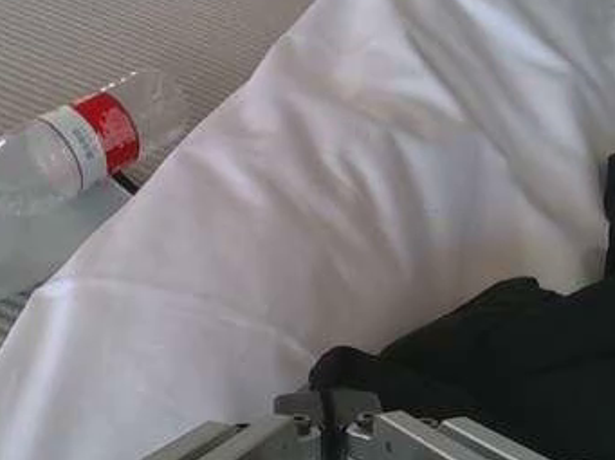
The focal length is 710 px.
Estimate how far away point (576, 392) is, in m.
0.259
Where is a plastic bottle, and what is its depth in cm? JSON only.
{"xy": [55, 152], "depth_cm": 50.0}
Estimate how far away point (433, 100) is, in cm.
42.0
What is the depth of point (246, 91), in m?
0.448
